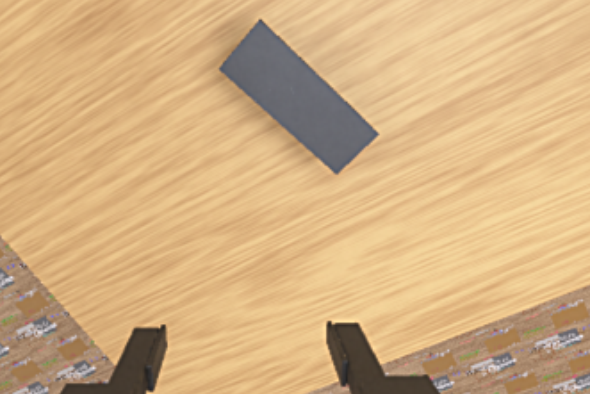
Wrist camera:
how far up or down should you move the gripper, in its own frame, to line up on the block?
up by 0.088 meters
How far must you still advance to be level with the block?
0.255 meters
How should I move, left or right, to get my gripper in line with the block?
right
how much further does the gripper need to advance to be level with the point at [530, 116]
0.296 meters
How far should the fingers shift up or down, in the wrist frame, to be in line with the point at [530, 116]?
up by 0.070 meters
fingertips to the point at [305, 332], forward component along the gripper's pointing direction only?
0.359 meters
